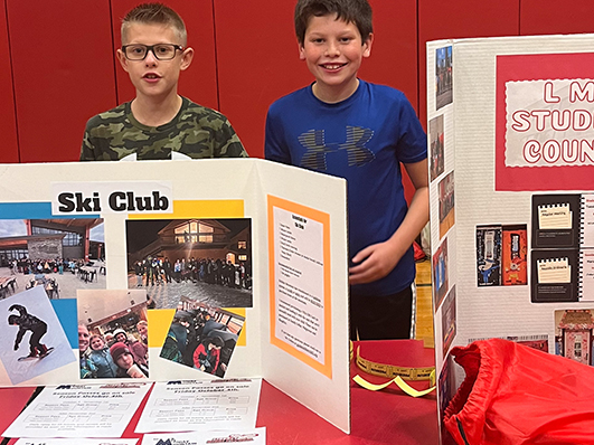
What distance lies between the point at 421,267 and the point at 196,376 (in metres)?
3.23

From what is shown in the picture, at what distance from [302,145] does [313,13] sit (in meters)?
0.36

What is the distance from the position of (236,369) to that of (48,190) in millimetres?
541

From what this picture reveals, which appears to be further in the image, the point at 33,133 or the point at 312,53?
the point at 33,133

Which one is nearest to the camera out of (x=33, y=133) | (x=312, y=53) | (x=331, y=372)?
(x=331, y=372)

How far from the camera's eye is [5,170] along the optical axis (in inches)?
64.5

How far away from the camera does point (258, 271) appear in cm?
165

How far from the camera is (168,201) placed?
1.63m

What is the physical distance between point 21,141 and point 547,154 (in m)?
4.36

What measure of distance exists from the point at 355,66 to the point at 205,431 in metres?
1.12

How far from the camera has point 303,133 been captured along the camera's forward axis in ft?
7.27

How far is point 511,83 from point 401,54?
3626 millimetres

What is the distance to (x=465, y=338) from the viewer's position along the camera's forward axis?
1.61 metres

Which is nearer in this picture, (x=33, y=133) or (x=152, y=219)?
(x=152, y=219)

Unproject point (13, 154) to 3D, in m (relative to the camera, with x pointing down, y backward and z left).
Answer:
(-0.45, -5.29, 1.86)

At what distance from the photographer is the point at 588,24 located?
499 cm

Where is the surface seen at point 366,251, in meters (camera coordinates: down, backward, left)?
(0.07, -1.94, -0.17)

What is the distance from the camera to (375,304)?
7.60ft

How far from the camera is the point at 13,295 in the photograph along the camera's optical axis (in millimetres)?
1672

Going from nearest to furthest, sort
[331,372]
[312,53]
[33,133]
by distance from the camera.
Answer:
[331,372], [312,53], [33,133]

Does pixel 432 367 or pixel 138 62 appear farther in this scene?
pixel 138 62

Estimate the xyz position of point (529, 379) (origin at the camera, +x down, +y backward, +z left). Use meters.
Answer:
(0.27, -1.36, -0.41)

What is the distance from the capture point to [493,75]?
5.01ft
